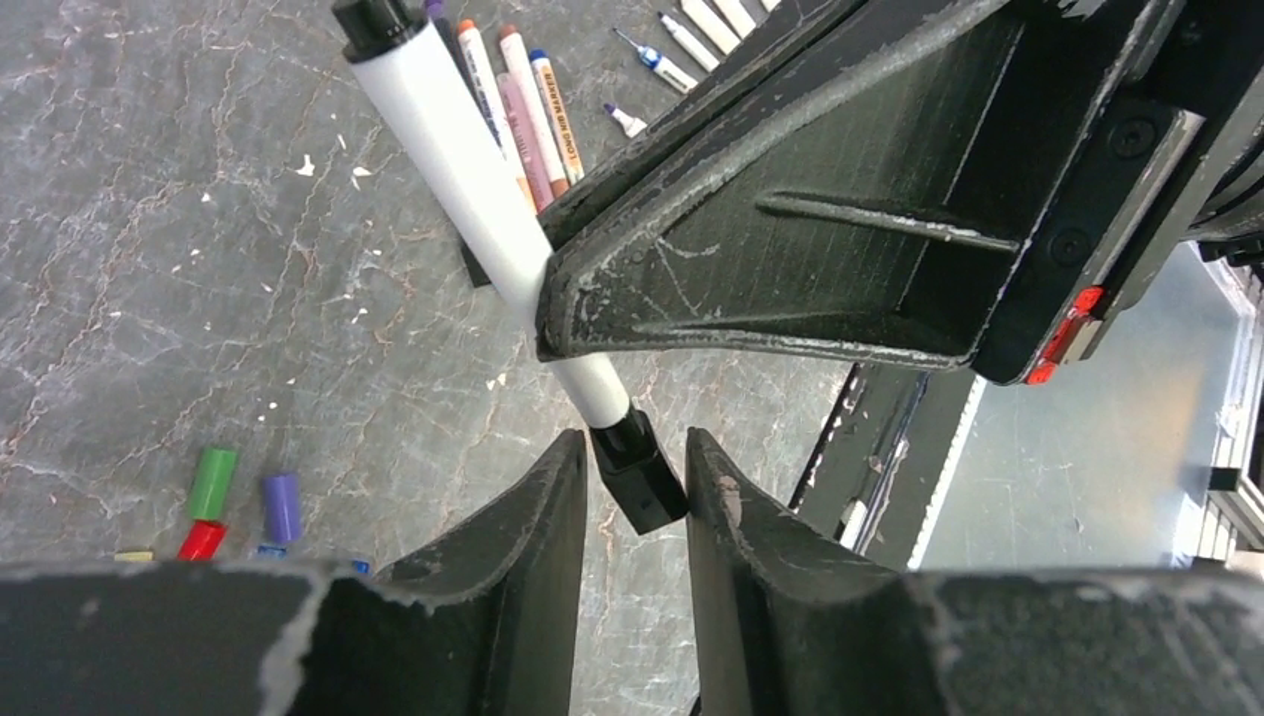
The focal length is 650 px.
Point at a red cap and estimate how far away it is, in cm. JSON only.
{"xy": [207, 533], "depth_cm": 27.4}
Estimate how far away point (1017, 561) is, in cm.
54.2
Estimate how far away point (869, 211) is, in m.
0.10
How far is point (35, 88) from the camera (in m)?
0.27
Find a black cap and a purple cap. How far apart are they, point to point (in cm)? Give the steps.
Black cap: at (397, 29), depth ~ 6.5 cm
Purple cap: at (282, 507), depth ~ 28.9 cm
Difference across the image ~ 17.0 cm
Depth difference = 28.9 - 6.5 = 22.4 cm
Distance = sqrt(difference across the image**2 + depth difference**2) = sqrt(17.0**2 + 22.4**2) = 28.1 cm
